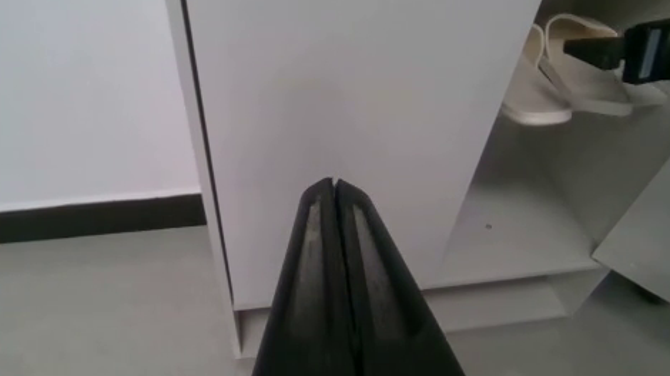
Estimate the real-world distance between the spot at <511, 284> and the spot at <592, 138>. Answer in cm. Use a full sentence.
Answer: The spot at <592, 138> lies at a distance from the spot at <511, 284> of about 20.4 centimeters.
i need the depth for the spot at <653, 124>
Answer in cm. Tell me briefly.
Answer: The depth at the spot at <653, 124> is 42.2 centimeters.
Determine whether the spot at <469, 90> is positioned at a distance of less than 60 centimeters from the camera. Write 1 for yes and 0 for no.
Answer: 1
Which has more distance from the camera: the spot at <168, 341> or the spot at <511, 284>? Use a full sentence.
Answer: Seen from the camera, of the spot at <511, 284> and the spot at <168, 341> the further one is the spot at <511, 284>.
